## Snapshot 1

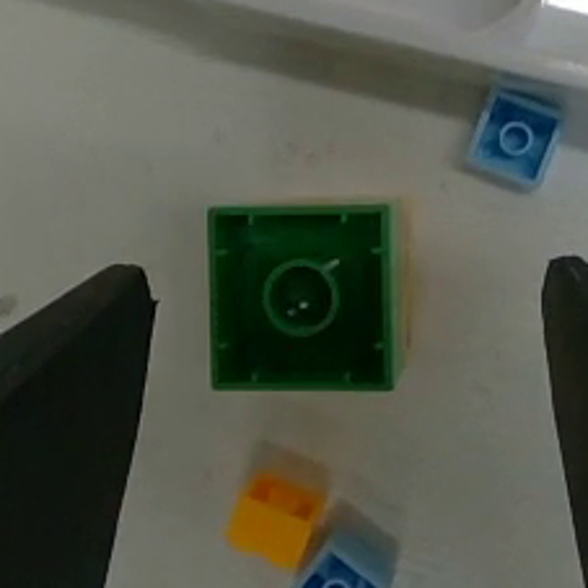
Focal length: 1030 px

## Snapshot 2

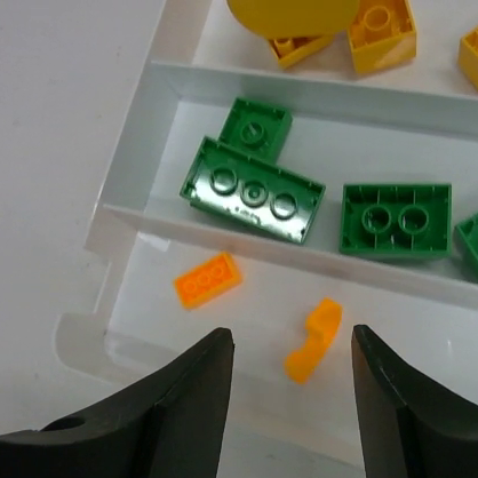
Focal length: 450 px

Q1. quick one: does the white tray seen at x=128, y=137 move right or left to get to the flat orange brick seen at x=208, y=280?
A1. Right

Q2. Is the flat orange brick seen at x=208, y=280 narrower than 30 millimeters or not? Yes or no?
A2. Yes

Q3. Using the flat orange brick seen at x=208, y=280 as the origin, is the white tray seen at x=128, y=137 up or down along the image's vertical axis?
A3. Up

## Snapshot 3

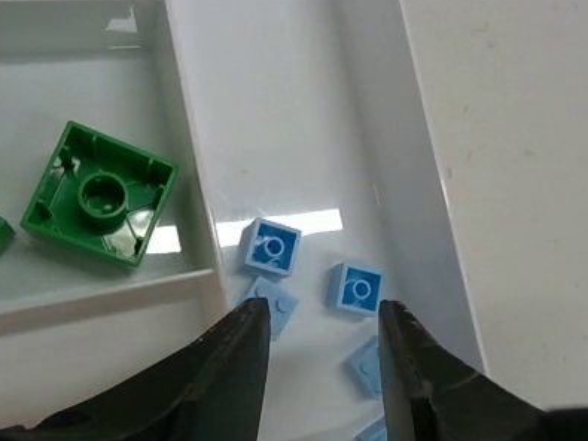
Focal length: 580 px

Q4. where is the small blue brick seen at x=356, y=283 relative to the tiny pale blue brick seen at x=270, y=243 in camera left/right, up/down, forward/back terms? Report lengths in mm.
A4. 29 millimeters to the right, then 14 millimeters down, then 5 millimeters forward

